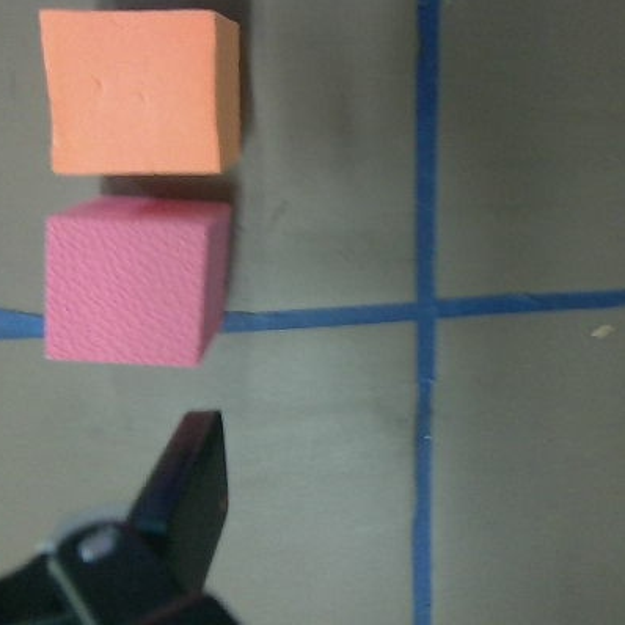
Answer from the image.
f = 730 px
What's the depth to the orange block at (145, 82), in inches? 10.2
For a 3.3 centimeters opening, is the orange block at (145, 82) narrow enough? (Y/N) N
